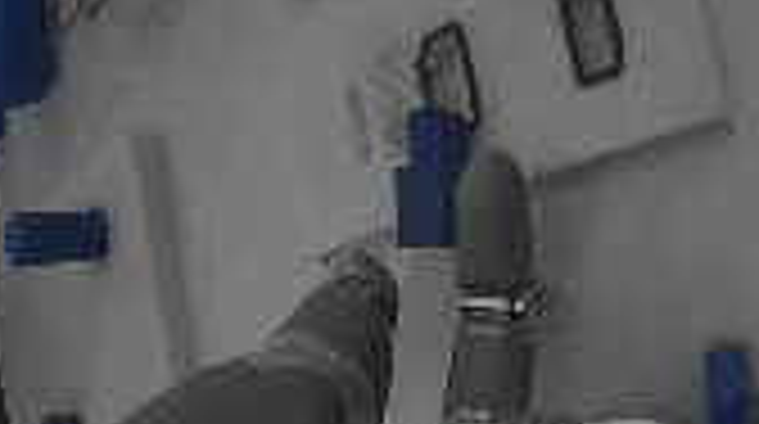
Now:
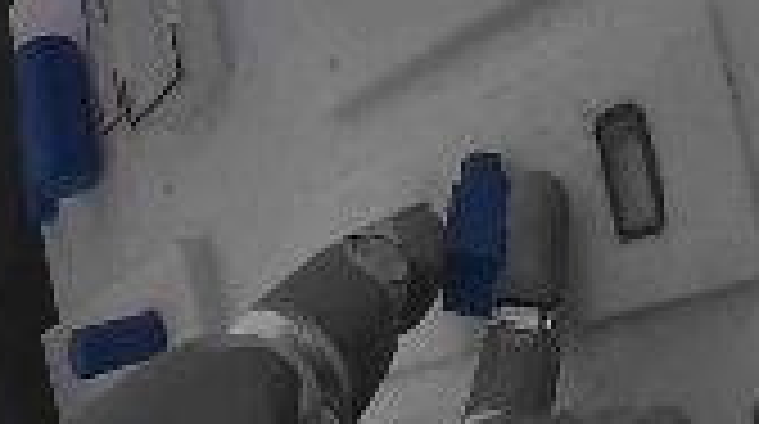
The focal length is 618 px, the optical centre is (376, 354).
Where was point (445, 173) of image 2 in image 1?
[405, 39]
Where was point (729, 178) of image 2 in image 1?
[689, 20]
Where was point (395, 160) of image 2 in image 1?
[354, 27]
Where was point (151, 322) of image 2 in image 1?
[94, 219]
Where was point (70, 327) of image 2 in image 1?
[7, 226]
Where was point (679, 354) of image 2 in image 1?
[641, 206]
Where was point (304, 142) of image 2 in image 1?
[262, 23]
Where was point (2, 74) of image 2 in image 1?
out of view
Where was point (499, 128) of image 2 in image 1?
out of view
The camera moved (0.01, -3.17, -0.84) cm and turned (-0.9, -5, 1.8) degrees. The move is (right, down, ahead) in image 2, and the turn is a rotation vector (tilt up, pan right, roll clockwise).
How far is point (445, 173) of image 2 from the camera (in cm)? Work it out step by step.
Same point in image 1: (405, 39)
Lens distortion: too large to triangulate
Depth by eye ≈ 15.8 cm
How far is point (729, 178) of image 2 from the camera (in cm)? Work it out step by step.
Same point in image 1: (689, 20)
Lens distortion: too large to triangulate
Depth by eye ≈ 11.7 cm
